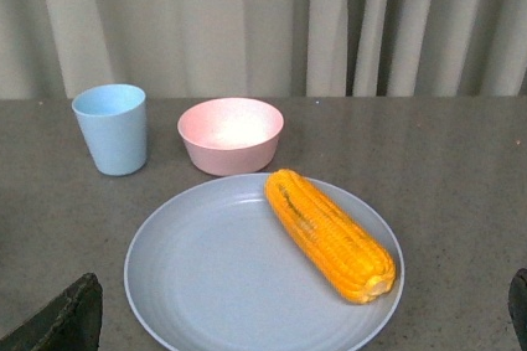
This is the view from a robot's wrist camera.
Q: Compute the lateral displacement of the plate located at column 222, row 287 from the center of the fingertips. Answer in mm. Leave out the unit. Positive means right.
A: -42
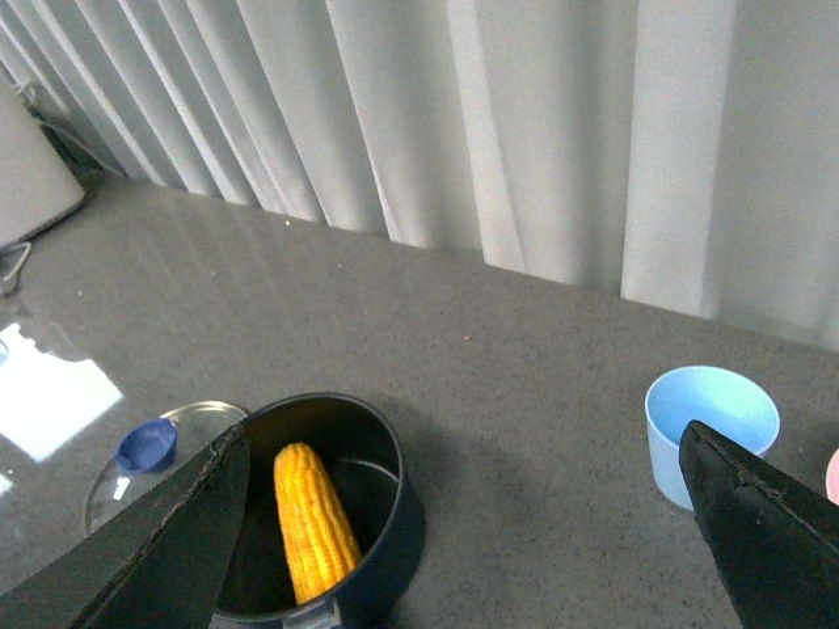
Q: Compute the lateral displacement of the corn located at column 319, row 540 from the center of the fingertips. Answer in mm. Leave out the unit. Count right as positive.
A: -76
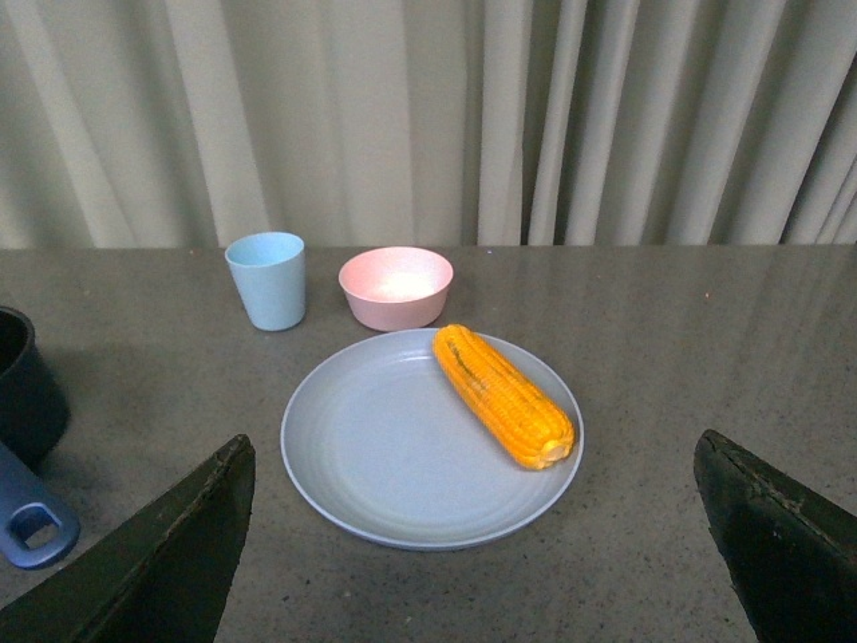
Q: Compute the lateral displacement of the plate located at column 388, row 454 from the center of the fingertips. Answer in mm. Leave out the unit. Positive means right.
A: -39
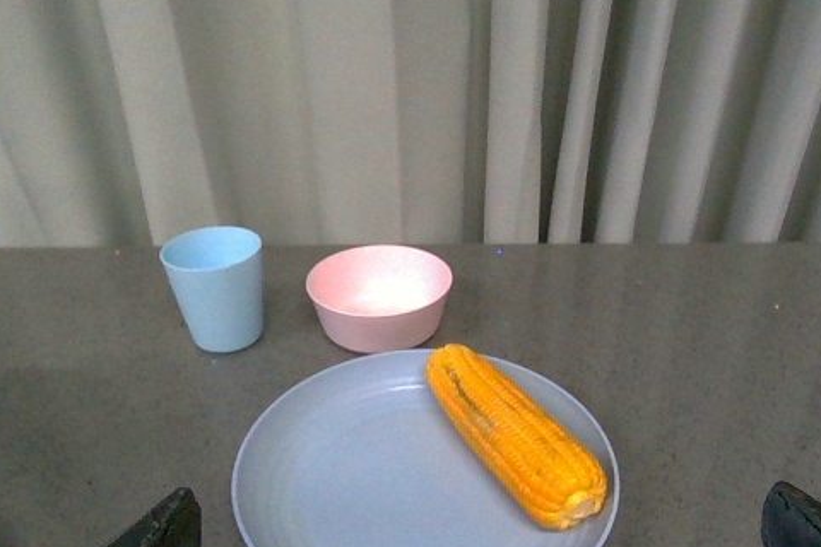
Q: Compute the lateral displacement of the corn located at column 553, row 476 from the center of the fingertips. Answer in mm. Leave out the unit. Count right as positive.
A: 63
